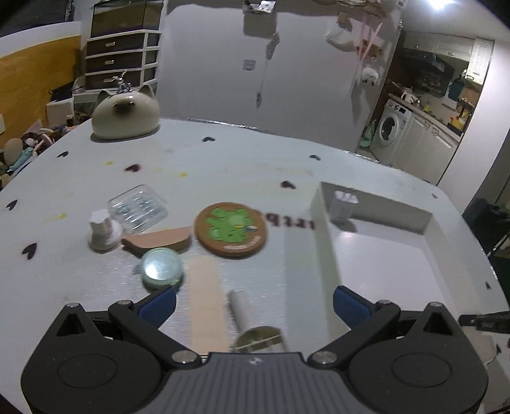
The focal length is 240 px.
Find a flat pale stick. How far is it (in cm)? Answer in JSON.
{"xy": [206, 303], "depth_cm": 22.6}
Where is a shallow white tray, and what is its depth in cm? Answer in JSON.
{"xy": [322, 223], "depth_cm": 31.4}
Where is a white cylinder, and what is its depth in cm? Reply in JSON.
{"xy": [244, 307], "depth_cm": 22.5}
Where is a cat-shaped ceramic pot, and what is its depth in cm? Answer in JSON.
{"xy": [126, 116], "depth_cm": 42.7}
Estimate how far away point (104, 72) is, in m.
0.735
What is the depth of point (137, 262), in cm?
25.7
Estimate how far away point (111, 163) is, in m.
0.388
